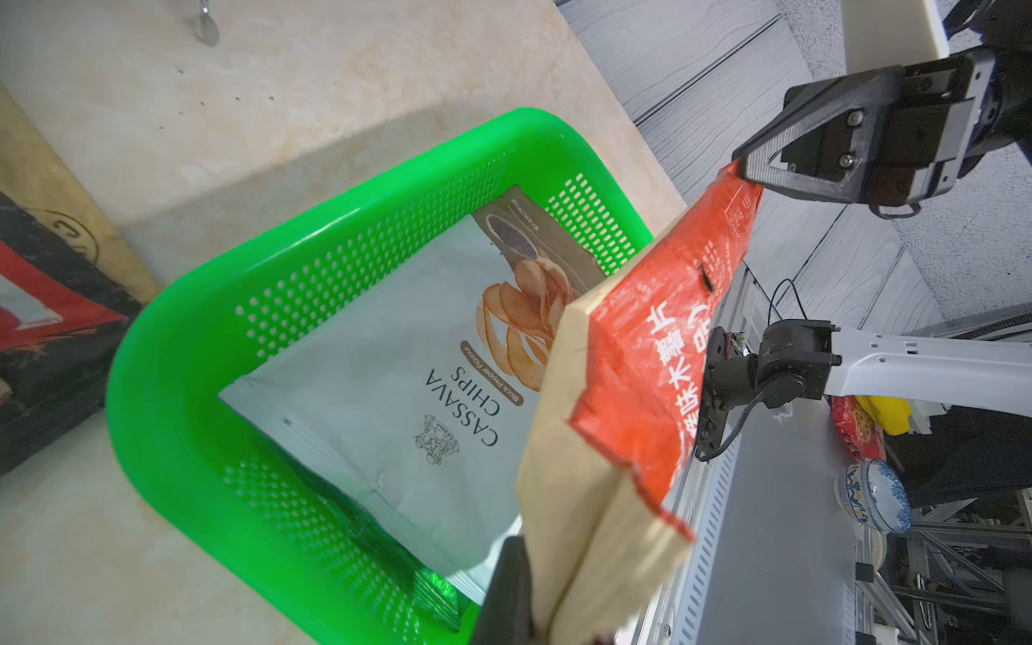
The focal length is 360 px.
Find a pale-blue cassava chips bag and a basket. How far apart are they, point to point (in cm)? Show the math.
Pale-blue cassava chips bag: pixel (362, 390), depth ≈ 22.3 cm
Basket: pixel (145, 402), depth ≈ 13.8 cm
Difference in the image plane ≈ 4.5 cm
Depth difference = 22.3 - 13.8 = 8.5 cm
Straight-line distance = √(difference in the image plane² + depth difference²) = √(4.5² + 8.5²) = 9.6 cm
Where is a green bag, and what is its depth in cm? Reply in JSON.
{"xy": [434, 594], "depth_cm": 21.5}
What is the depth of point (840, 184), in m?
0.217
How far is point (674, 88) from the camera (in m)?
0.598
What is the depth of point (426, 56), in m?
0.378
